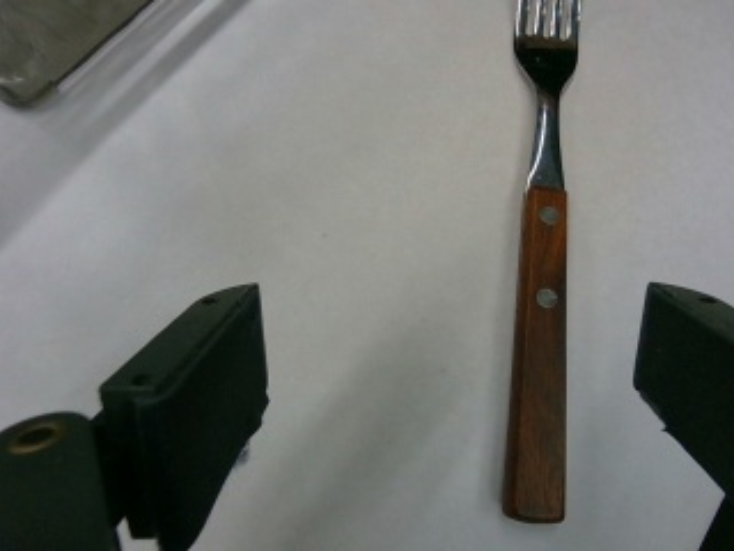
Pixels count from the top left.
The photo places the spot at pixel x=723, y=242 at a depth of 16 cm.
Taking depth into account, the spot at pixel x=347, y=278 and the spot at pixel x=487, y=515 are 8 cm apart.
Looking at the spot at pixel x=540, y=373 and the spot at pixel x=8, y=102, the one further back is the spot at pixel x=8, y=102.
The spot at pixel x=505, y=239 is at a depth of 16 cm.
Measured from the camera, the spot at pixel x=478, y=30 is 18 cm away.
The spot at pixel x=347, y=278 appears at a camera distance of 16 cm.
